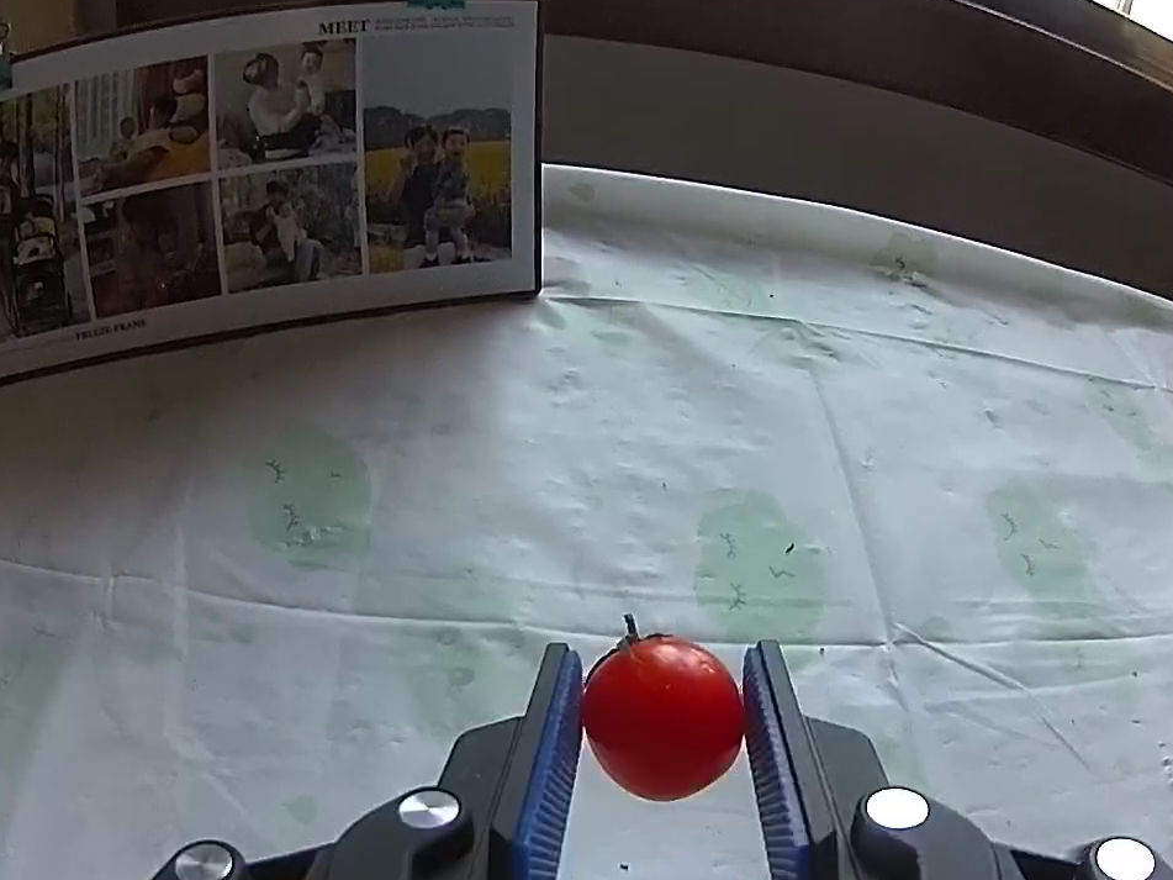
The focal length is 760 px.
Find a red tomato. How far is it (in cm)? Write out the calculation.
Position in the image: (665, 716)
Edge pixels: (590, 669), (733, 765)
Span in the image = √((733 − 590)² + (765 − 669)²) = 172 px
Real span ≈ 2.9 cm
Distance from the camera = focal length × real span ÷ span in the image = 760 × 2.9 ÷ 172 = 12.8 cm
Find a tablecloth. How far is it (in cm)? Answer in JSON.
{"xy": [424, 496], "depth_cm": 24.8}
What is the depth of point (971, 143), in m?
0.69
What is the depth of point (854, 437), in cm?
31.1
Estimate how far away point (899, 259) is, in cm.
44.1
